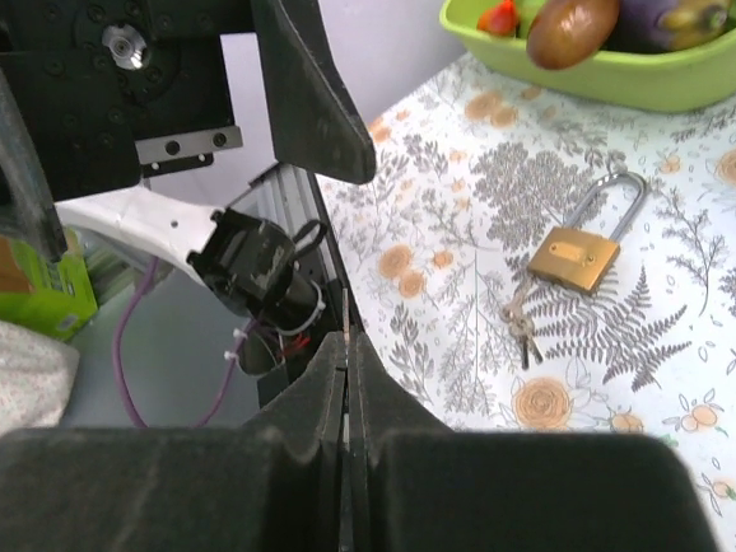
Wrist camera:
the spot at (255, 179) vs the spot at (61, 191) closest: spot at (61, 191)
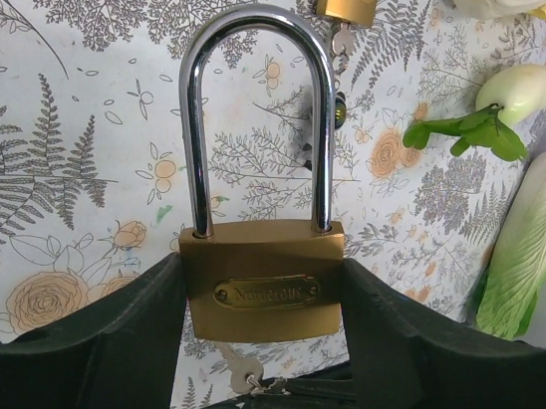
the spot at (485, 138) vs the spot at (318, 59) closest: spot at (318, 59)
